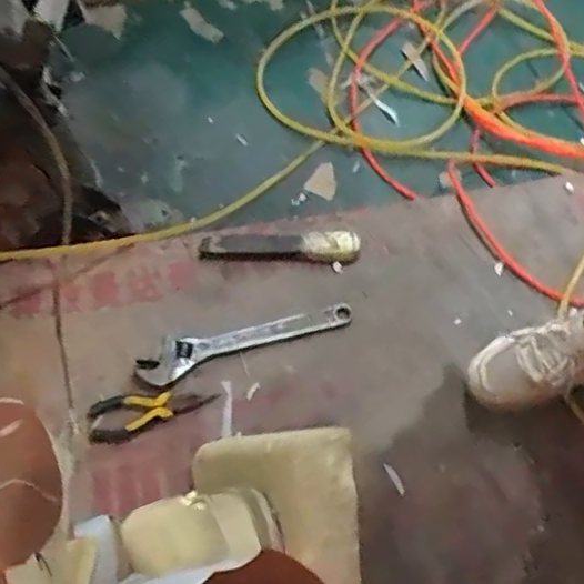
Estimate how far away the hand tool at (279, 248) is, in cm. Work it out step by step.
Opposite edges: (198, 247), (360, 246)
Physical size across the line of sight ~ 22.3 cm
Size in the image = sqrt((360 - 198)**2 + (247 - 246)**2) = 162 px
Focal length ~ 660 px
Depth = focal length * physical size / size in the image = 660 * 22.3 / 162 = 90.9 cm
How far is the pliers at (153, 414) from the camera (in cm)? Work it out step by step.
Opposite edges: (88, 437), (217, 394)
Physical size across the line of sight ~ 16.6 cm
Size in the image = sqrt((217 - 88)**2 + (437 - 394)**2) = 136 px
Depth = focal length * physical size / size in the image = 660 * 16.6 / 136 = 80.6 cm
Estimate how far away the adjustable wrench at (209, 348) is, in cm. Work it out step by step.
Opposite edges: (134, 375), (345, 303)
Physical size across the line of sight ~ 28.6 cm
Size in the image = sqrt((345 - 134)**2 + (375 - 303)**2) = 223 px
Depth = focal length * physical size / size in the image = 660 * 28.6 / 223 = 84.6 cm
